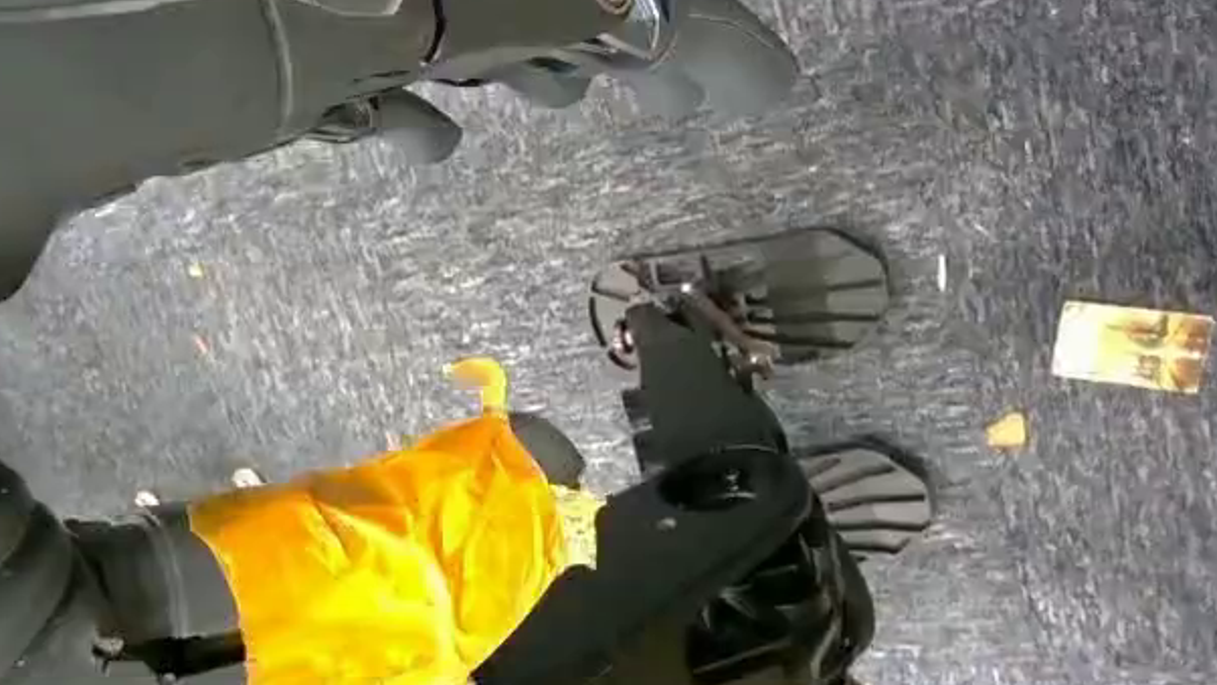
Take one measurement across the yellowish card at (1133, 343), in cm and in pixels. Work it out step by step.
True span: about 5.3 cm
Endpoints: (1128, 384), (1138, 308)
Span in the image = sqrt((1138 - 1128)^2 + (384 - 308)^2) = 77 px
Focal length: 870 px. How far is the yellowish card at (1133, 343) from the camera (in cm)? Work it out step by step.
Distance = focal length * true span / span in the image = 870 * 5.3 / 77 = 59.9 cm
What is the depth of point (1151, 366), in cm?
57.1
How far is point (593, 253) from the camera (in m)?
0.727
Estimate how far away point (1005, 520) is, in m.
0.649
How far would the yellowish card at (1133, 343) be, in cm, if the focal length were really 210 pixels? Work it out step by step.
Distance = focal length * true span / span in the image = 210 * 5.3 / 77 = 14.5 cm
